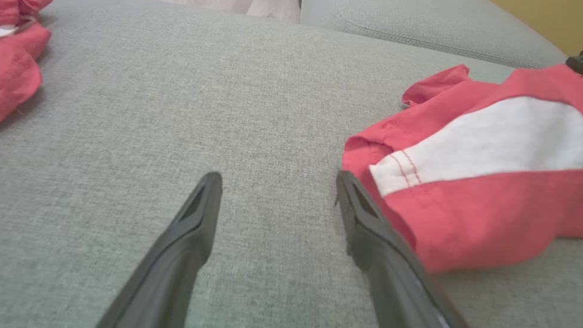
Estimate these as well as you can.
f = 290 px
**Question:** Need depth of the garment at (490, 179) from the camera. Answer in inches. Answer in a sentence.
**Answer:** The estimated depth of the garment at (490, 179) from the camera is 4.8 in.

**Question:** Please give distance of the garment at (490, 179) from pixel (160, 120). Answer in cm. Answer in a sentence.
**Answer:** distance from the garment at (490, 179) to pixel (160, 120) is roughly 16.5 cm

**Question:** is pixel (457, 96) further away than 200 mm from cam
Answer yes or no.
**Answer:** no

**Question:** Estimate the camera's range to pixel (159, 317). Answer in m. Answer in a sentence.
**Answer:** The camera sees pixel (159, 317) at a depth of 0.060 m.

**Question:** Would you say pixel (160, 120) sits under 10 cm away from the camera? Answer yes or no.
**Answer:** no

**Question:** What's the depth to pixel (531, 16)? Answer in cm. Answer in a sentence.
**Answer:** Pixel (531, 16) lies at roughly 80.7 cm from the camera.

